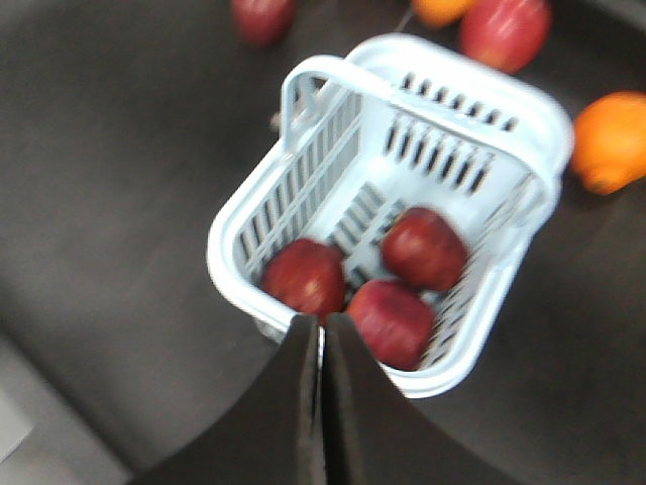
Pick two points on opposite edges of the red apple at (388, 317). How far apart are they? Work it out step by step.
Physical size ≈ 7.4 cm
Endpoints: (360, 287), (422, 353)
Apparent size = sqrt((422 - 360)^2 + (353 - 287)^2) = 91 px
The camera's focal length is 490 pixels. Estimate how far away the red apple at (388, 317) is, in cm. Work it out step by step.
Distance = focal length * physical size / apparent size = 490 * 7.4 / 91 = 39.8 cm
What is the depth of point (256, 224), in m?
0.393
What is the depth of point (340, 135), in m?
0.472
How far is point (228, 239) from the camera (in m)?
0.354
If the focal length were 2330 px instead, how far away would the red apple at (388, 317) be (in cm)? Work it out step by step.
Distance = focal length * physical size / apparent size = 2330 * 7.4 / 91 = 189.5 cm
